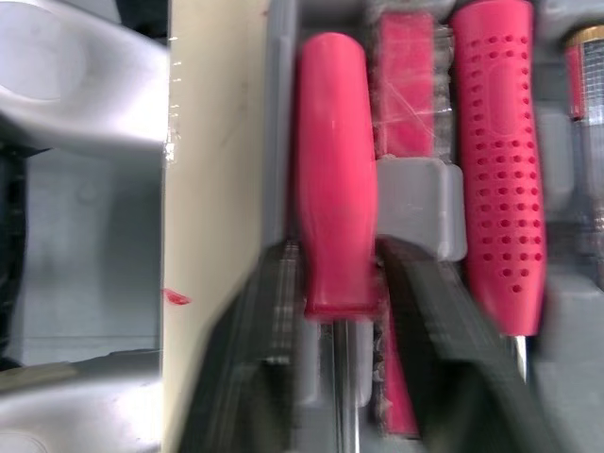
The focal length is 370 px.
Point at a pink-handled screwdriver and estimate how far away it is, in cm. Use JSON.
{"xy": [333, 161], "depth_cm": 9.4}
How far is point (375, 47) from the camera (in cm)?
10.3
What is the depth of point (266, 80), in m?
0.101
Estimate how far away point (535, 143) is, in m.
0.100
